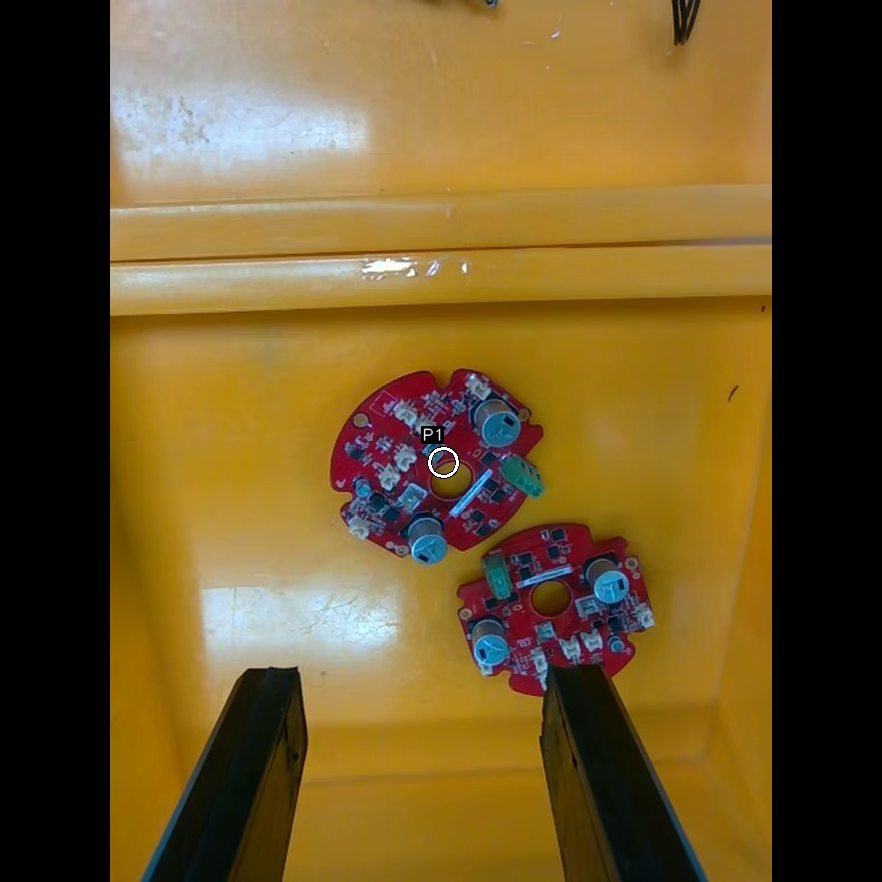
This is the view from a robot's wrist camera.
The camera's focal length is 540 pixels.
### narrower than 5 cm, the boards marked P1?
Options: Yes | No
No

